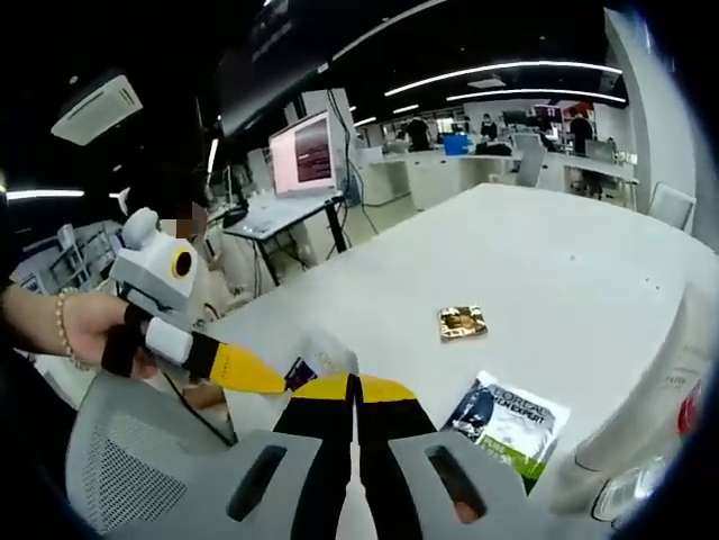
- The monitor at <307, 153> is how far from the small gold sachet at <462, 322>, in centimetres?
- approximately 60.5 cm
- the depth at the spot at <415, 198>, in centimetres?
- approximately 292.4 cm
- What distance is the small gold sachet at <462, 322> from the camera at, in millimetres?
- approximately 297 mm
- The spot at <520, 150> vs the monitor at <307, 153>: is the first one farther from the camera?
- yes
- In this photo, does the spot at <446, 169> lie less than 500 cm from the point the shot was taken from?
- yes
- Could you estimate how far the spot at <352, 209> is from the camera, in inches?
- approximately 152.8 in
